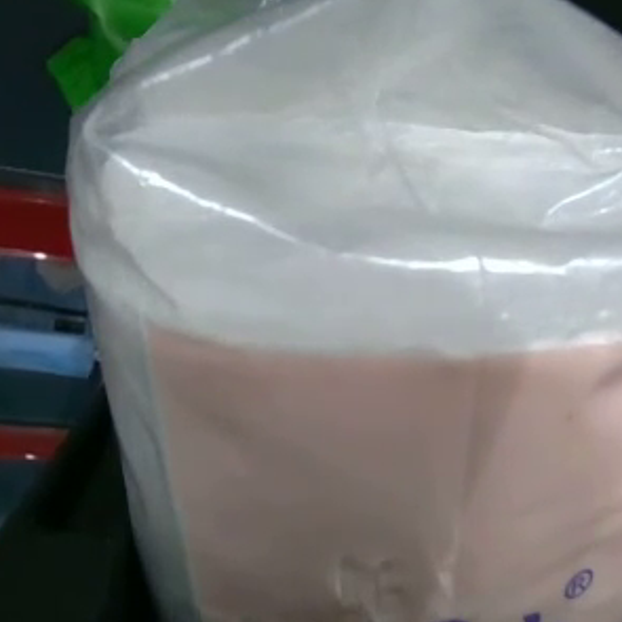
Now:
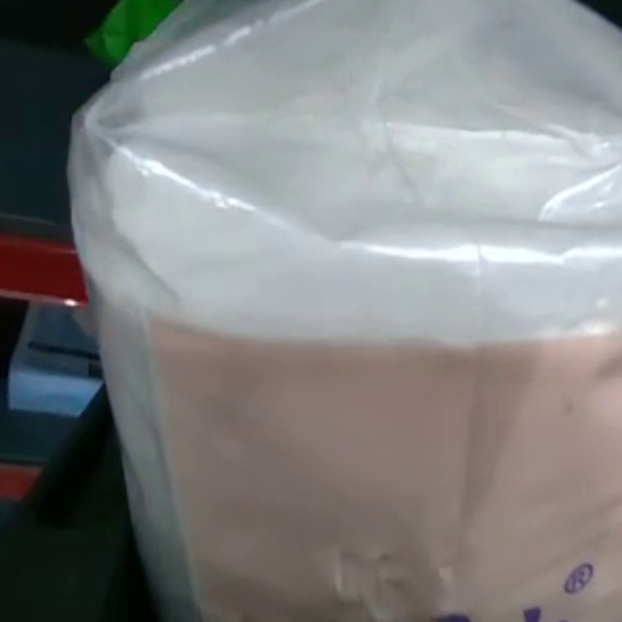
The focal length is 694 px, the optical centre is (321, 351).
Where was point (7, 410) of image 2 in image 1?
out of view
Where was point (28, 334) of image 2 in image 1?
out of view
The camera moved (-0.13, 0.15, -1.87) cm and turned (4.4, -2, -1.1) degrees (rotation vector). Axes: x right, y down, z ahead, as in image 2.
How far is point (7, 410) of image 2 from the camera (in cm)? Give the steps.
Match in image 1: out of view, so can't triangulate
Estimated depth: about 74.1 cm
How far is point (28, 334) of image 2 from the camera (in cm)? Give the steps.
Match in image 1: out of view, so can't triangulate
Estimated depth: about 74.6 cm
